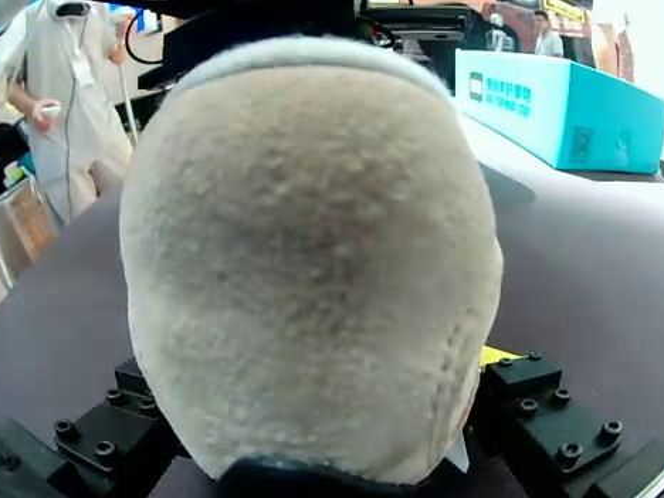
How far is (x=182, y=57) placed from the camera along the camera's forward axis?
83 mm

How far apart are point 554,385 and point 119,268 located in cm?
27.5

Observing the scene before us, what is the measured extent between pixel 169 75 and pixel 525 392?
161mm

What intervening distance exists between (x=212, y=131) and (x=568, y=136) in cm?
39.2

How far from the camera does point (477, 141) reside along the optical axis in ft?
1.25

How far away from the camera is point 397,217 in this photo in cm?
4.4

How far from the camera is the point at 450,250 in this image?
0.05 metres

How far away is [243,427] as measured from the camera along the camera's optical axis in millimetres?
45

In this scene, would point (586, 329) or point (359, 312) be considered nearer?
point (359, 312)

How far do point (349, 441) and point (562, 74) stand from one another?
0.40 m

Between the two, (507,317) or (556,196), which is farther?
(556,196)

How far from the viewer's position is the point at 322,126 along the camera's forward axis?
1.66 inches

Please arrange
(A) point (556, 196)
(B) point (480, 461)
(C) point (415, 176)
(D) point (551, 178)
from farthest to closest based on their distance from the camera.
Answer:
1. (D) point (551, 178)
2. (A) point (556, 196)
3. (B) point (480, 461)
4. (C) point (415, 176)

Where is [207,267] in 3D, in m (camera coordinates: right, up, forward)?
(-0.020, -0.003, 0.046)

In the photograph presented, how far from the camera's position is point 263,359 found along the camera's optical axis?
0.04m

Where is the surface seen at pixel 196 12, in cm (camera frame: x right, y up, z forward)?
(-4.8, 8.1, 7.1)

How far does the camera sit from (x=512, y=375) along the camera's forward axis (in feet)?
0.22

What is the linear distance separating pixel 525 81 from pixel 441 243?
1.398 ft

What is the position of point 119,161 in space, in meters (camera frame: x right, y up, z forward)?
(-0.733, 0.291, 0.807)

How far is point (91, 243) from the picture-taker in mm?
241

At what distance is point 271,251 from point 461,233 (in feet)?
0.10

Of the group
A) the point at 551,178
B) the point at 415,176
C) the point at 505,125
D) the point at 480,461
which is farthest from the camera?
the point at 505,125

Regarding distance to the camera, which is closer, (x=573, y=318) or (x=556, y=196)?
(x=573, y=318)
